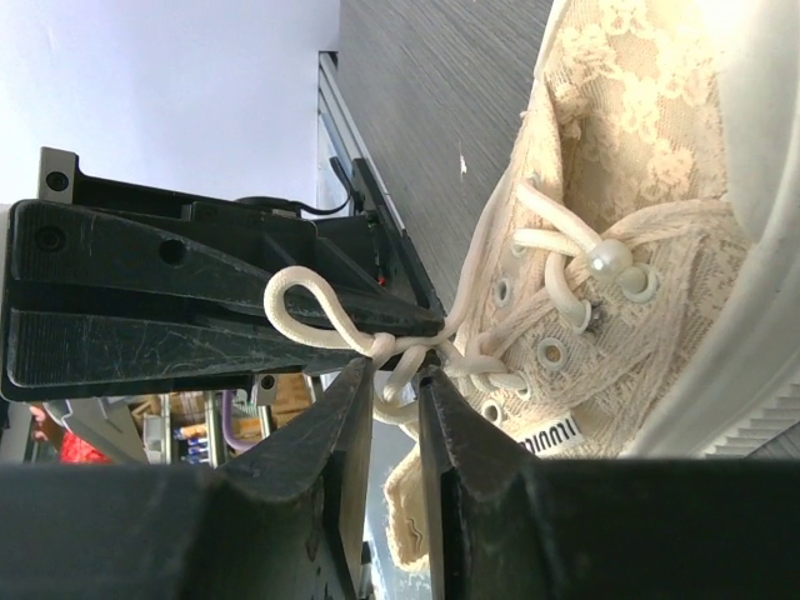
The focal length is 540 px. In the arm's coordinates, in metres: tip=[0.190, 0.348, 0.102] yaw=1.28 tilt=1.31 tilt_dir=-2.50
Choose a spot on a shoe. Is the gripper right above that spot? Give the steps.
Shoe: at (659, 334)
Spot straight below the gripper: (485, 361)
Error right in the picture ~ 0.045 m
Error up in the picture ~ 0.020 m
Picture right, in the arm's axes = (cos(yaw), sin(yaw)) = (cos(1.28), sin(1.28)) = (0.287, 0.958)
Picture up, in the arm's axes = (-sin(yaw), cos(yaw)) = (-0.958, 0.287)
Move = error right * picture right + error up * picture up = 0.045 * (0.287, 0.958) + 0.020 * (-0.958, 0.287) = (-0.006, 0.049) m
New position = tip + move = (0.190, 0.348) + (-0.006, 0.049) = (0.184, 0.397) m
Distance to move = sqrt((-0.006)**2 + 0.049**2) = 0.049 m
Lined up (within 0.02 m)? 0.049 >= 0.02, so no
